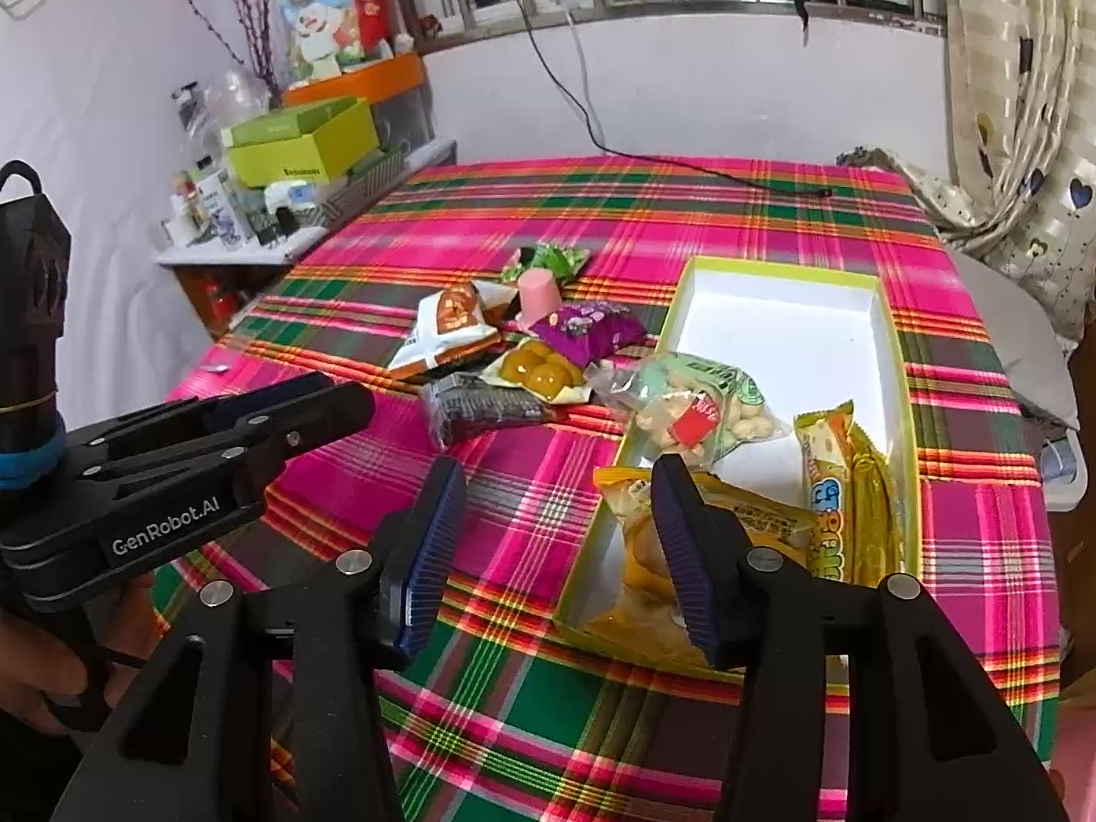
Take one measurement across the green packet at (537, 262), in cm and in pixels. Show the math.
Physical span ≈ 6.6 cm
Edge pixels: (509, 262), (586, 264)
Apparent span = sqrt((586 - 509)^2 + (264 - 262)^2) = 77 px
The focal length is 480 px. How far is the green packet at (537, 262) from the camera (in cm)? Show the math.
Depth = focal length * physical span / apparent span = 480 * 6.6 / 77 = 41.1 cm
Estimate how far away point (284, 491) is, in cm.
28.9
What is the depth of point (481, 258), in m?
0.48
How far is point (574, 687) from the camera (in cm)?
17.5
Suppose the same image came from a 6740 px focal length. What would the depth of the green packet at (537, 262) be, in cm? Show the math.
Depth = focal length * physical span / apparent span = 6740 * 6.6 / 77 = 577.7 cm
